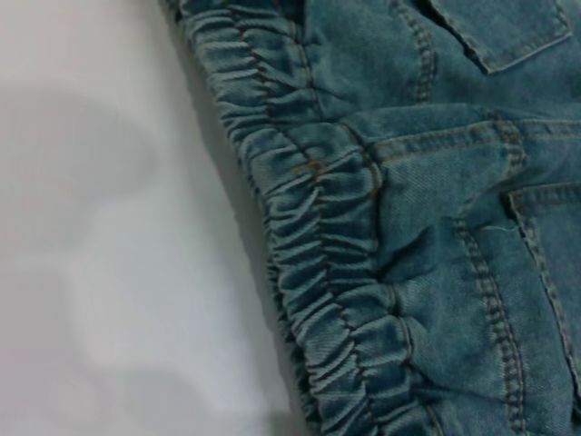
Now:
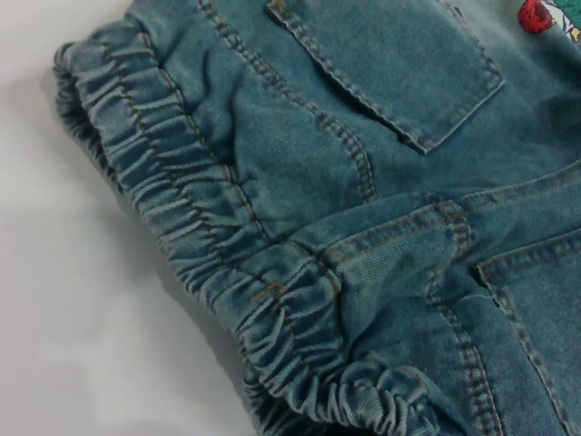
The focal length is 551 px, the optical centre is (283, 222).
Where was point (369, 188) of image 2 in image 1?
[425, 92]
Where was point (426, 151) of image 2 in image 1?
[489, 71]
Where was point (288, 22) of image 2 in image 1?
out of view
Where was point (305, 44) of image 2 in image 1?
out of view
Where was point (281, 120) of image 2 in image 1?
out of view
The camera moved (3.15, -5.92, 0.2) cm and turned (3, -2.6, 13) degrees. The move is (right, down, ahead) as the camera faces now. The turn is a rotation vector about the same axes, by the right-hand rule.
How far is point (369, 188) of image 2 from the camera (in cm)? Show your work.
Same point in image 1: (425, 92)
Lens distortion: small
Corrected for the turn = (425, 92) rotated by (-3, 2.6, -13) degrees = (420, 89)
Shift in y = 89 − 188 = -99 px
Pixels from centre = 89 − 222 = -133 px
Depth = (focal length × move down − pixels from centre × move ahead) / shift = (551 × (-5.92) − (-133) × 0.2) / (-99) = (-3261.92 − (-26.6)) / (-99) = -3235.32 / (-99) = 32.7 cm
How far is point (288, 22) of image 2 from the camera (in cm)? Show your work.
Same point in image 1: out of view, so can't triangulate
Depth by eye ≈ 35.7 cm
